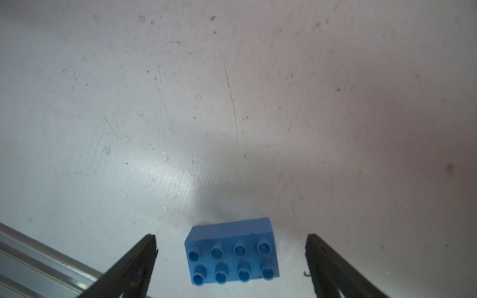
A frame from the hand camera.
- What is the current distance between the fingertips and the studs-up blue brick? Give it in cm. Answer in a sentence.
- From the end effector fingertips to the studs-up blue brick it is 2.5cm.
